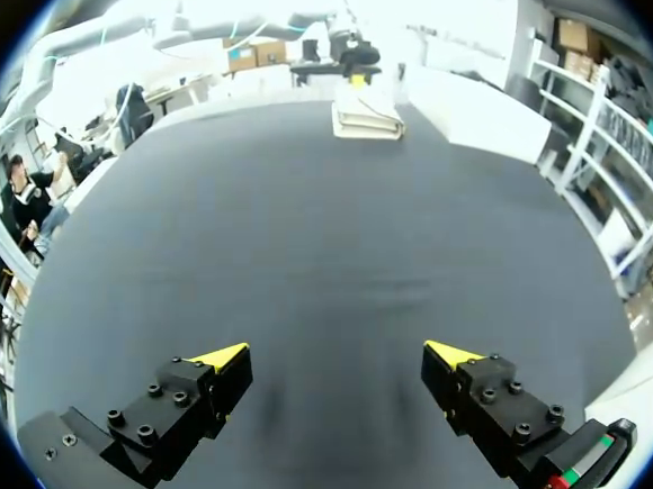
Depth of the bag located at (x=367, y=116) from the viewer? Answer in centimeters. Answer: About 41.9 centimeters.
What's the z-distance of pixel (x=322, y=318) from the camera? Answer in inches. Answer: About 8.1 inches.
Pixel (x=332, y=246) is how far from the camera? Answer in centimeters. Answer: About 26.0 centimeters.
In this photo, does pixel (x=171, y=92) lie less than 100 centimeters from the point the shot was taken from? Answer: Nope.
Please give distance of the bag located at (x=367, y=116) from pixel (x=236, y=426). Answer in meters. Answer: About 0.510 meters.
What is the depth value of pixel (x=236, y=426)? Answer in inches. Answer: About 5.5 inches.
